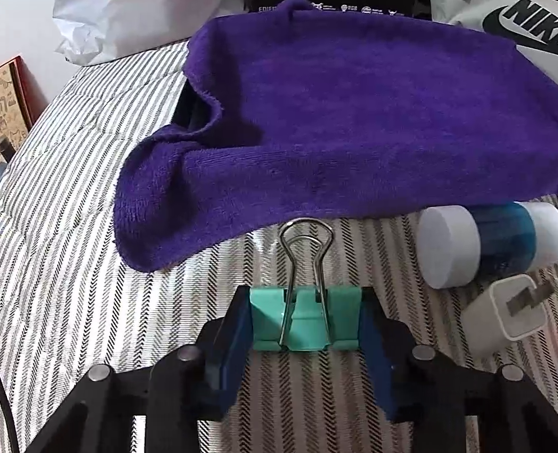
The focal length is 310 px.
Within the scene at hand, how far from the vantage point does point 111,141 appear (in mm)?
199

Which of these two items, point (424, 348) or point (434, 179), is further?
point (434, 179)

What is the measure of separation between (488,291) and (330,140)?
12.2cm

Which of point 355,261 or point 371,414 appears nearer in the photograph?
point 371,414

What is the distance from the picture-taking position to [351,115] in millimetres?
189

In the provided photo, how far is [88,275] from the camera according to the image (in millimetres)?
135

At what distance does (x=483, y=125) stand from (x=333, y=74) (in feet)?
0.411

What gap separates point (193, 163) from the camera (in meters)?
0.124

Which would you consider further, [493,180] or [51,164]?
[51,164]

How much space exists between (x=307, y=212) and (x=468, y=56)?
10.91 inches

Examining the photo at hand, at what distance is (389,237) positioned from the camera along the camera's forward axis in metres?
0.141

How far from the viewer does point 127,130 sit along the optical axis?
0.204 m

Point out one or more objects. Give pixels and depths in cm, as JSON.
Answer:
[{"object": "green binder clip", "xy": [306, 322], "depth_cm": 11.0}]

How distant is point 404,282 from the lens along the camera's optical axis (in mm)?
128

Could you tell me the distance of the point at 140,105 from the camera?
8.70 inches

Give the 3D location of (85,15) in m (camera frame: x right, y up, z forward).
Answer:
(-0.219, 0.225, 0.225)

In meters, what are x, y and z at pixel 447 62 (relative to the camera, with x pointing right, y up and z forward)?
(0.168, 0.167, 0.244)

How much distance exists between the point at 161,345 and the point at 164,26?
308 millimetres
